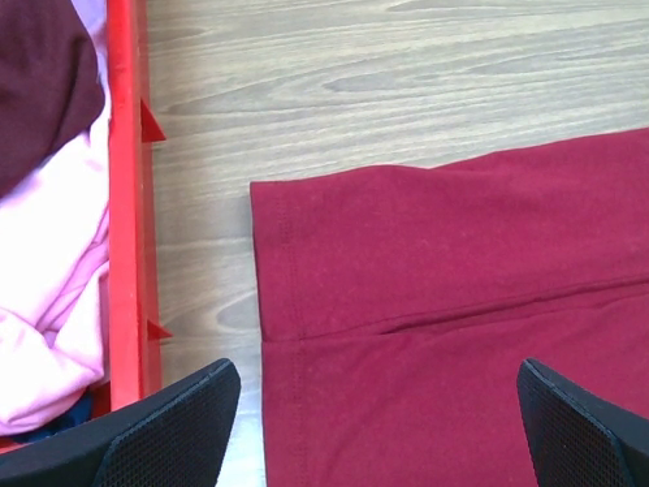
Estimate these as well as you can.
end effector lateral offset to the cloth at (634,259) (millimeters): 171 to the right
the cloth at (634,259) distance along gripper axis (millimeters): 169
